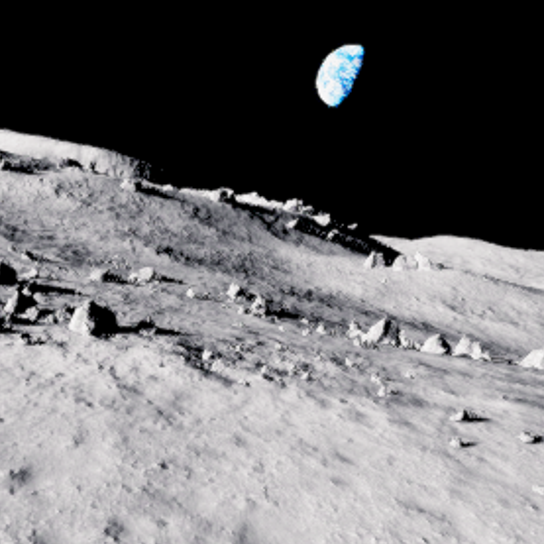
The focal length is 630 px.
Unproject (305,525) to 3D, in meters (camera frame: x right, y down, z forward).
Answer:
(0.52, 3.90, 9.14)

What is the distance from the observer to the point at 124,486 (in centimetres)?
980

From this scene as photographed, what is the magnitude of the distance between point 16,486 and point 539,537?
8242 mm

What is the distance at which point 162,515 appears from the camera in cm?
899

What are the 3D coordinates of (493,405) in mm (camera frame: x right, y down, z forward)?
(5716, 3539, 16274)

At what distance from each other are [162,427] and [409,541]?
19.1 feet

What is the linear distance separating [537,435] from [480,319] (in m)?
62.1

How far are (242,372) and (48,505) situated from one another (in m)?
9.61

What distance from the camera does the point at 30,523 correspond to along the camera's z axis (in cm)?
829

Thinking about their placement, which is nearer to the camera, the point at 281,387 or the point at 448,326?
the point at 281,387

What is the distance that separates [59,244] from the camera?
203 ft

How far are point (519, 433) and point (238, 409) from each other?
6411 mm

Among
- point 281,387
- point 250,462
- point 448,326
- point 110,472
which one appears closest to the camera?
point 110,472

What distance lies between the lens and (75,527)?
835 cm

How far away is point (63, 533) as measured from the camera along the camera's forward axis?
8158 mm

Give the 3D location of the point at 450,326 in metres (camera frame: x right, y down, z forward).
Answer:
(18.26, 6.17, 66.27)

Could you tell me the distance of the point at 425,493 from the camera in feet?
34.6

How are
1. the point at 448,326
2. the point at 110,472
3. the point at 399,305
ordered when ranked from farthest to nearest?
the point at 399,305
the point at 448,326
the point at 110,472

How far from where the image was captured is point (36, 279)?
1559 inches

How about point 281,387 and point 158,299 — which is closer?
point 281,387

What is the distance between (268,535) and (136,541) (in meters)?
1.95

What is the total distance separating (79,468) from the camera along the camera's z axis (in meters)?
10.3

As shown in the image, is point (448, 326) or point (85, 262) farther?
point (448, 326)
